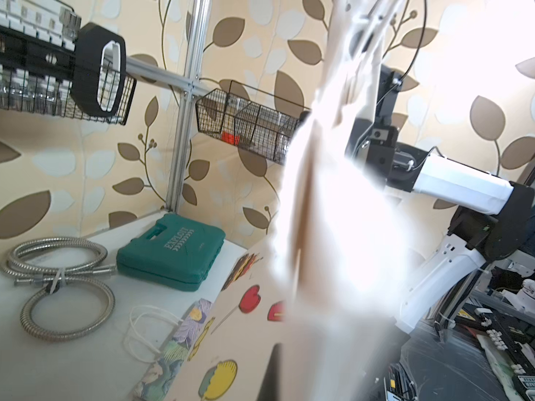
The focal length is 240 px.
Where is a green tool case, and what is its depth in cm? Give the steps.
Location: (173, 254)
Endpoints: (133, 238), (212, 264)
Apparent size = √((212 - 133)² + (264 - 238)²) = 83 px
True size ≈ 19.7 cm
Distance from the camera = focal length × true size / apparent size = 240 × 19.7 / 83 = 57.0 cm
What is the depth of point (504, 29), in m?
0.583
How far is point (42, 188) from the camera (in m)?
0.518
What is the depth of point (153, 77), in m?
0.647
